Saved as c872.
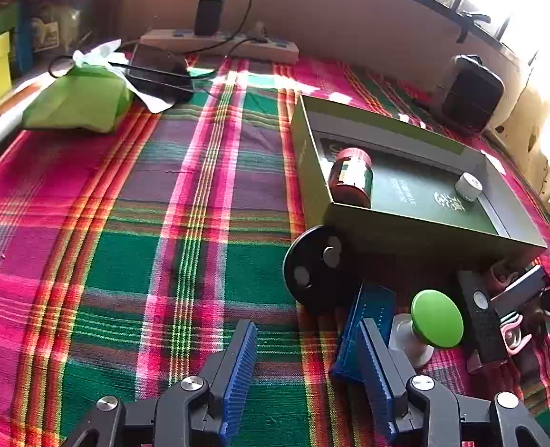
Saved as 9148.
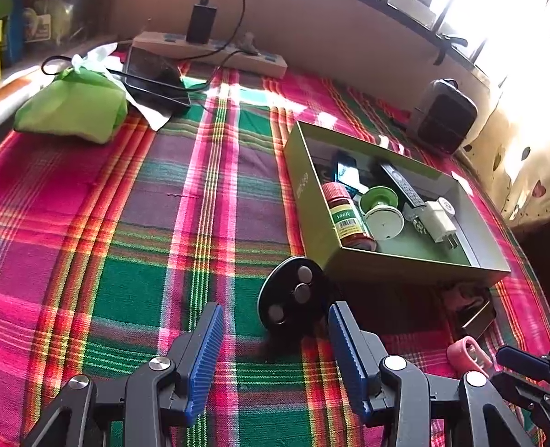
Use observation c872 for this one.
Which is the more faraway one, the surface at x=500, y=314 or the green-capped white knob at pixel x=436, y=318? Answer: surface at x=500, y=314
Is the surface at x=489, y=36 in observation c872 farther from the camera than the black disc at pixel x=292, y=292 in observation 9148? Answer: Yes
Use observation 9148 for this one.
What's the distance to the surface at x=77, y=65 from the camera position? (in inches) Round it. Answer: 6
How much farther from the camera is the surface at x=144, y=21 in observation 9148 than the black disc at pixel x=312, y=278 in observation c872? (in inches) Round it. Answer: 11
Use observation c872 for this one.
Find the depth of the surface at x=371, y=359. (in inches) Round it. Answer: 3
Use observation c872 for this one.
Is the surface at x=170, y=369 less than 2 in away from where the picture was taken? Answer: No
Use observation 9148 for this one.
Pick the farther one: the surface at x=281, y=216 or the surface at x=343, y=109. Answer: surface at x=343, y=109
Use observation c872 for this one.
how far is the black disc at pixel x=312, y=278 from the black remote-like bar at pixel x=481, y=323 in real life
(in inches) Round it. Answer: 4
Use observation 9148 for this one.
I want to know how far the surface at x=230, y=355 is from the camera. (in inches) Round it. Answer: 5
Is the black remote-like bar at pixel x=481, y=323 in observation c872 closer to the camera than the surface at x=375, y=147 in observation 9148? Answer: Yes
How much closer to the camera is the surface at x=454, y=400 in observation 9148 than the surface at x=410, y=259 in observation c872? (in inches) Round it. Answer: 5
